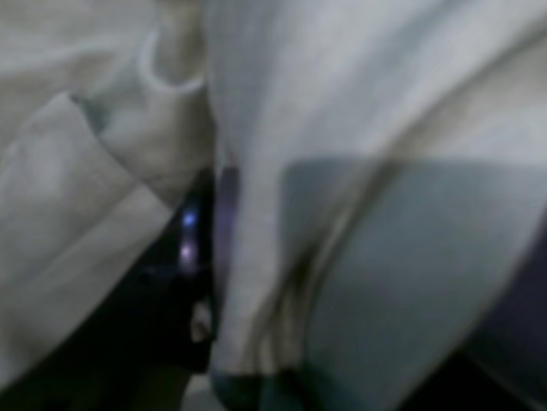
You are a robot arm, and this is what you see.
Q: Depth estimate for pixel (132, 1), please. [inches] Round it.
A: 6 in.
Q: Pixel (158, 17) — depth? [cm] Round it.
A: 14 cm.
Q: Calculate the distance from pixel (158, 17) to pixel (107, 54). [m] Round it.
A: 0.02 m.
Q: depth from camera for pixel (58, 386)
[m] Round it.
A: 0.06 m.
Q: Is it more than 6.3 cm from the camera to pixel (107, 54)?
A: Yes.
